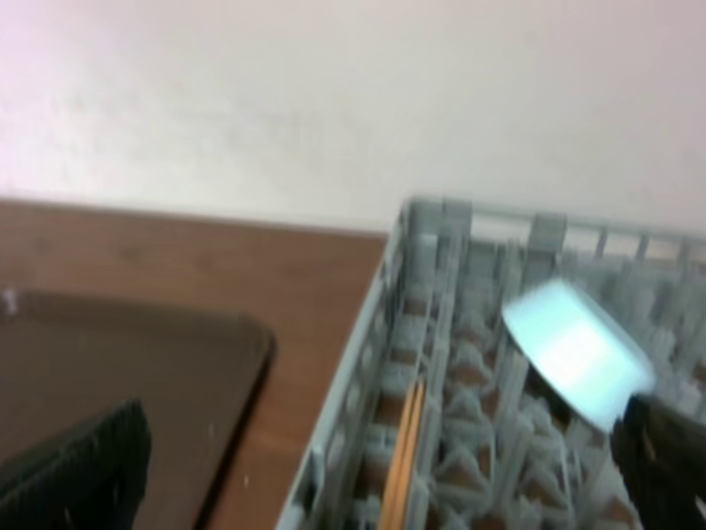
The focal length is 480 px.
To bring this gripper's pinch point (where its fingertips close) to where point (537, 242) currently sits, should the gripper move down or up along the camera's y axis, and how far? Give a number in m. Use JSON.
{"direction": "up", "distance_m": 0.058}

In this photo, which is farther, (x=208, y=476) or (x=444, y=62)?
(x=444, y=62)

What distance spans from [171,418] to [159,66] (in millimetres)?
398

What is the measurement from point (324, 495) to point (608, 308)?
0.357 m

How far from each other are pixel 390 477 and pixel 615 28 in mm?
477

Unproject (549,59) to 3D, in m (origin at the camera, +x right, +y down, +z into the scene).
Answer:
(0.207, -0.216, 0.490)

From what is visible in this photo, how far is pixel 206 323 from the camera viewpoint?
464mm

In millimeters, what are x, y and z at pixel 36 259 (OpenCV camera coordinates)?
(-361, -6, 559)

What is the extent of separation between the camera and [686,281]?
44.8 centimetres

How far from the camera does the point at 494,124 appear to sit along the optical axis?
0.531 metres

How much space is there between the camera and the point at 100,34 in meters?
0.547

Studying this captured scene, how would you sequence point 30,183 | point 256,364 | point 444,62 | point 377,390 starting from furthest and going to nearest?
point 30,183 > point 444,62 > point 256,364 > point 377,390

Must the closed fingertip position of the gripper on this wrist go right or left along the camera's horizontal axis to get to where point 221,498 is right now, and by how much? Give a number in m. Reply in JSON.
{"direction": "left", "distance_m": 0.092}

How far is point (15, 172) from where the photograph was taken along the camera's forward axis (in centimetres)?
66.0

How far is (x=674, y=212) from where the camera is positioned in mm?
553

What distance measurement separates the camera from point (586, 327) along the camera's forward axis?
302 millimetres

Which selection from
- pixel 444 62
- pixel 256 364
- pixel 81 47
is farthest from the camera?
pixel 81 47

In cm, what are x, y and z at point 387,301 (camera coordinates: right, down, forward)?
(2.9, 3.0, 39.8)

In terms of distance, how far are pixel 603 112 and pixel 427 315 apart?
300 millimetres

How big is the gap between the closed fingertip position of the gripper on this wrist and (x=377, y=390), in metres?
0.291

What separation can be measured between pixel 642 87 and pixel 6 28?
712 millimetres

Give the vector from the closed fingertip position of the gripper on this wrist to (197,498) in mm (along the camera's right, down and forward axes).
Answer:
(-107, 120, 225)

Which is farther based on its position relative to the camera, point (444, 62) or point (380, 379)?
point (444, 62)

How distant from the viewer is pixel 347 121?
21.86 inches

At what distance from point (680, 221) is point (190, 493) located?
0.594m

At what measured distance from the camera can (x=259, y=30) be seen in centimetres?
51.8

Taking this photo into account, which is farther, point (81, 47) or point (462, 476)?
point (81, 47)
